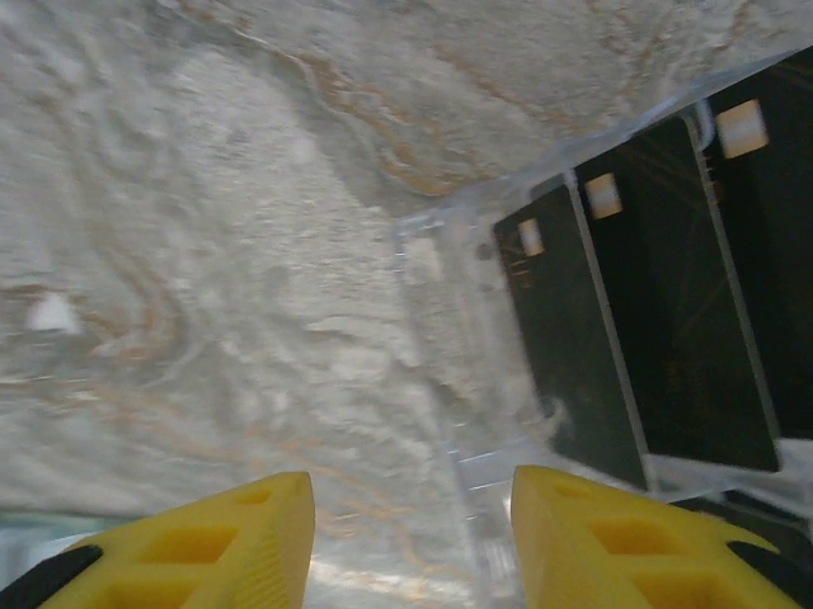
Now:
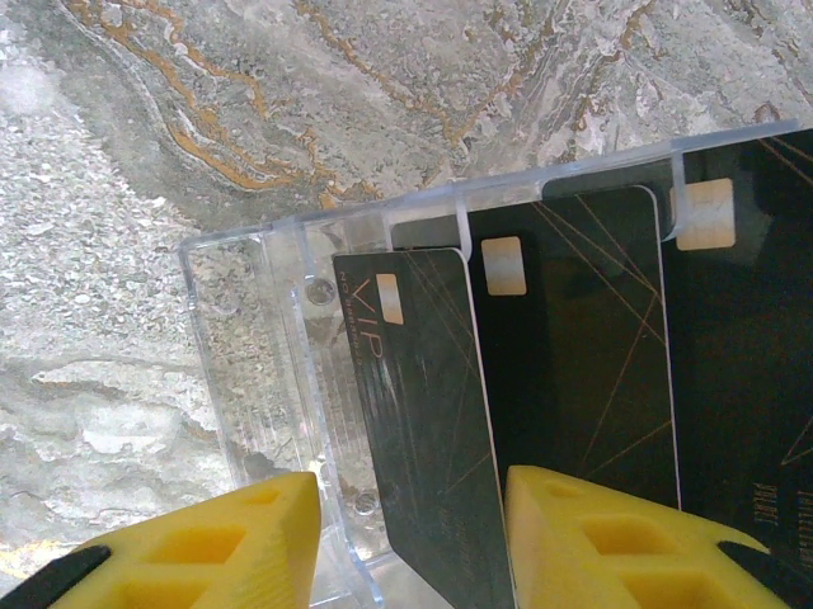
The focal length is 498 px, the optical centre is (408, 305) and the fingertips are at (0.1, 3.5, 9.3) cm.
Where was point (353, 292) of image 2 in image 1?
[506, 245]
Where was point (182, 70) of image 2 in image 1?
[386, 123]
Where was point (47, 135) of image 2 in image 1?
[312, 175]
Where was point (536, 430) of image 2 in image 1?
[644, 304]
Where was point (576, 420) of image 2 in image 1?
[665, 290]
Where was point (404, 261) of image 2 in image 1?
[538, 207]
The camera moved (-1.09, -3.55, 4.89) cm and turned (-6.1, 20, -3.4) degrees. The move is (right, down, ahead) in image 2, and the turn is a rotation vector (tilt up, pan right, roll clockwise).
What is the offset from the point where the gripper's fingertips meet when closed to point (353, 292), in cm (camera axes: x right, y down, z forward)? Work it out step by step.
Match in image 1: (506, 245)
Lens distortion: small
With the camera's turn undone = (506, 245) rotated by (6.1, -20, 3.4) degrees = (335, 191)
Shift in y = 191 - 292 = -101 px
Pixels from centre = 191 - 305 = -114 px
Depth = (focal length × move down - pixels from centre × move ahead) / shift = (498 × (-3.55) - (-114) × 4.89) / (-101) = (-1767.9 - (-557.46)) / (-101) = -1210.44 / (-101) = 12.0 cm
Right of the camera = (x - centre x) × depth / focal length = (353 - 408) × 12.0 / 498 = -1.3 cm
Down from the camera = (y - centre y) × depth / focal length = (292 - 305) × 12.0 / 498 = -0.3 cm
From the fingertips = (right, down, depth) - fingertips = (-1.3, -0.3, 12.0) - (0.1, 3.5, 9.3) = (-1.4, -3.8, 2.7) cm
Would closing now pinch that exact spot? no
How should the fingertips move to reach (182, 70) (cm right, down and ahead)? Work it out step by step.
Match in image 1: (386, 123)
Lens distortion: small
With the camera's turn undone = (386, 123) rotated by (6.1, -20, 3.4) degrees = (210, 35)
Shift in y = 35 - 70 = -35 px
Pixels from centre = 35 - 305 = -270 px
Depth = (focal length × move down - pixels from centre × move ahead) / shift = (498 × (-3.55) - (-270) × 4.89) / (-35) = (-1767.9 - (-1320.3)) / (-35) = -447.6 / (-35) = 12.8 cm
Right of the camera = (x - centre x) × depth / focal length = (182 - 408) × 12.8 / 498 = -5.8 cm
Down from the camera = (y - centre y) × depth / focal length = (70 - 305) × 12.8 / 498 = -6.0 cm
From the fingertips = (right, down, depth) - fingertips = (-5.8, -6.0, 12.8) - (0.1, 3.5, 9.3) = (-5.9, -9.5, 3.5) cm
Would closing now pinch that exact spot? no
